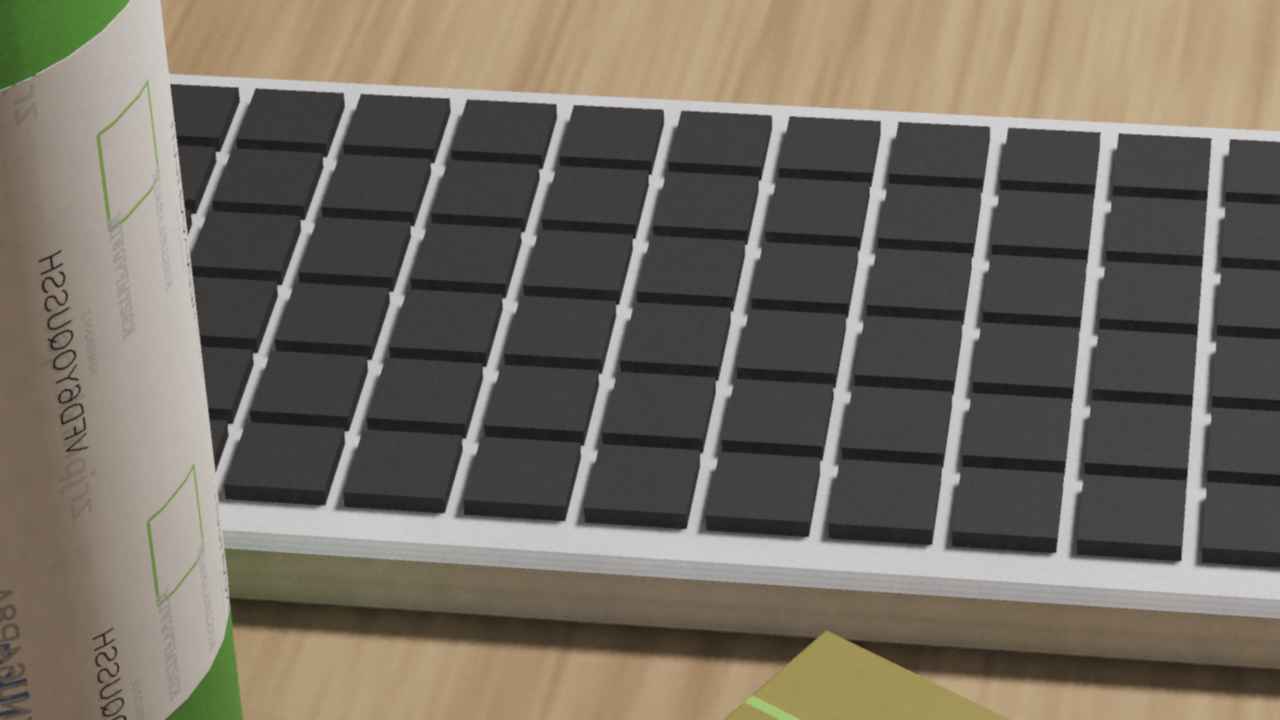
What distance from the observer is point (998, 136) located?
76.3 cm

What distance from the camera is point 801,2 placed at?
2.711 feet

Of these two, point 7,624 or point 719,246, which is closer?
point 7,624

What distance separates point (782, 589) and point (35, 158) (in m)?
0.171

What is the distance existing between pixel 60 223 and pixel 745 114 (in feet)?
0.765

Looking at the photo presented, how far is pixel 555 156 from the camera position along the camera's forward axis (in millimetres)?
763

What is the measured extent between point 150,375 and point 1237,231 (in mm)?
226

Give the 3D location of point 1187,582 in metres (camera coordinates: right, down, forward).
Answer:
(0.083, 0.034, 0.666)

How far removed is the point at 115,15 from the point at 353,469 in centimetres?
15.5

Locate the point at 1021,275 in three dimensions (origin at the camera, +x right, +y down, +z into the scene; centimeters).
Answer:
(6.3, -1.4, 72.5)

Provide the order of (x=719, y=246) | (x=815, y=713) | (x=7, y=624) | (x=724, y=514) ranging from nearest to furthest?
(x=7, y=624)
(x=815, y=713)
(x=724, y=514)
(x=719, y=246)

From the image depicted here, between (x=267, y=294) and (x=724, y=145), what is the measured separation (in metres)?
0.086

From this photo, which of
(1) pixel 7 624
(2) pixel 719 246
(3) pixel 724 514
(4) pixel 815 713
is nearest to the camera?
(1) pixel 7 624

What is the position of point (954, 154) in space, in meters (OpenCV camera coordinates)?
(0.054, -0.035, 0.754)

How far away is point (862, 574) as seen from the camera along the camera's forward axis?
67.0 centimetres

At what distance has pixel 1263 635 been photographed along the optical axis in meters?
0.664

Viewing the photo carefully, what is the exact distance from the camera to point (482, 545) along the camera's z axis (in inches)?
26.71

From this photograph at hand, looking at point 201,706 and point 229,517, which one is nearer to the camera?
point 201,706

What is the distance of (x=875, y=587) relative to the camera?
670mm

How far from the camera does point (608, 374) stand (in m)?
0.712

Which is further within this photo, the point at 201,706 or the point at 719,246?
the point at 719,246

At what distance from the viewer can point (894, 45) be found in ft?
2.668

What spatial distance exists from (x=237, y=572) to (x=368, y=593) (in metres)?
0.021
